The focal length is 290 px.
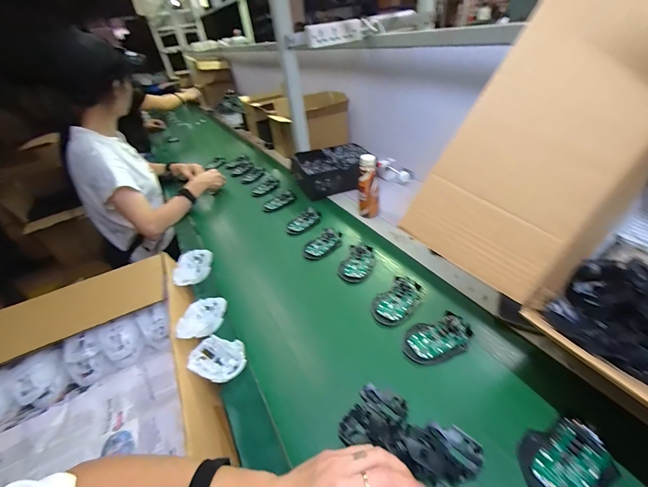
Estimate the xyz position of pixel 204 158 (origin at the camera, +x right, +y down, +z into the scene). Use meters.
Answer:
(-0.696, -0.492, 1.709)

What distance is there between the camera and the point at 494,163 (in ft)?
1.247

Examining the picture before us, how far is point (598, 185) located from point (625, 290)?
14.5 centimetres

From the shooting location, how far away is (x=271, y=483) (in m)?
0.285

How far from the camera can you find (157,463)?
1.047ft

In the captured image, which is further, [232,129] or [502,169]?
[232,129]

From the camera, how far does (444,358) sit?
45.9cm

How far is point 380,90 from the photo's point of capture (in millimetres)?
1060

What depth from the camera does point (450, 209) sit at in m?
0.401

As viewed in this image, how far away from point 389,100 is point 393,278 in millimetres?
768

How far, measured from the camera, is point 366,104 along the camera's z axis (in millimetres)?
1103

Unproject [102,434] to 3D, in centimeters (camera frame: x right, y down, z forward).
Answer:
(-34.3, 29.7, 45.7)

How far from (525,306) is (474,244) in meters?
0.094

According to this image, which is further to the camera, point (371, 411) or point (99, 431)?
point (99, 431)

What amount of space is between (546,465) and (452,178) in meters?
0.356

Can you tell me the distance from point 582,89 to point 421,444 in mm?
452

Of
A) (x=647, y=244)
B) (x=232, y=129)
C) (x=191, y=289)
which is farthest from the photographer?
(x=232, y=129)

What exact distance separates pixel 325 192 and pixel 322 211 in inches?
2.90

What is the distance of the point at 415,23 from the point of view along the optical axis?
0.969m

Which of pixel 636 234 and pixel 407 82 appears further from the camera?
pixel 407 82

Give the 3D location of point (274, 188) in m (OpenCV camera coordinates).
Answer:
(-0.170, -0.189, 1.009)

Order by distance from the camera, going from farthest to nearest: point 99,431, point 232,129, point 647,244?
point 232,129
point 99,431
point 647,244

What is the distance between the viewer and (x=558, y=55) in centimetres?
33.9
